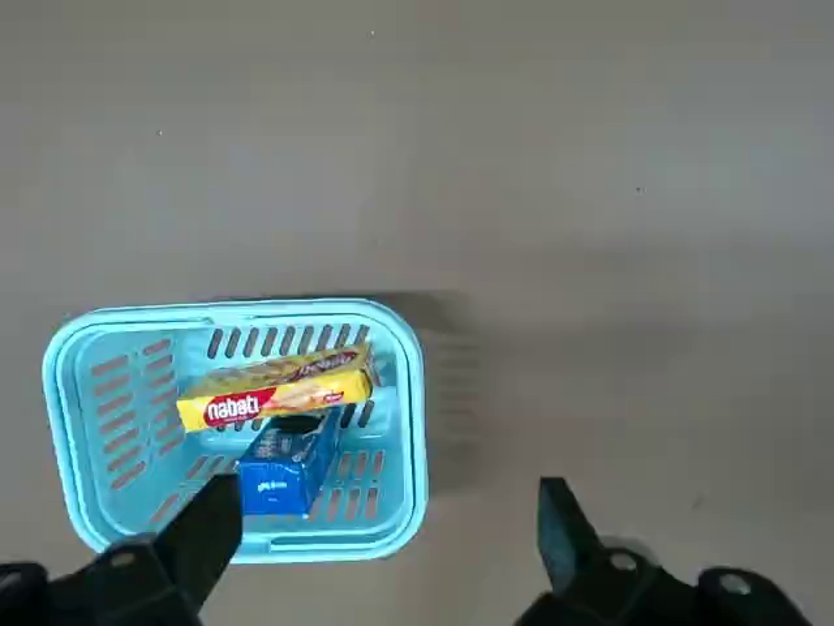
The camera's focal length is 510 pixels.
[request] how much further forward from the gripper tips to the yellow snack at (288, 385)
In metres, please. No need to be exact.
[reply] around 0.35 m
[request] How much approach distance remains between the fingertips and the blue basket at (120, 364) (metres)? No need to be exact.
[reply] around 0.33 m
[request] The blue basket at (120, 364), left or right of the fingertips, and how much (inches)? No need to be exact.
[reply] 12 in left
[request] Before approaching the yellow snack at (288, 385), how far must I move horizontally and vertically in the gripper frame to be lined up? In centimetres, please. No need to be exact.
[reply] 13 cm left, then 6 cm down
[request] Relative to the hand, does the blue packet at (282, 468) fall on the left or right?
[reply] left
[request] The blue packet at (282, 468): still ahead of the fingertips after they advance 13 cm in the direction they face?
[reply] yes
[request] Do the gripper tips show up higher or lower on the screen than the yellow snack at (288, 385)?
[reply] lower
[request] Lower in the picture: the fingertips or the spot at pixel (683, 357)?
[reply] the fingertips
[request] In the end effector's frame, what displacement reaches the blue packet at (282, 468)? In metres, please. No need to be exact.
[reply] 0.12 m left, then 0.12 m down, then 0.27 m forward
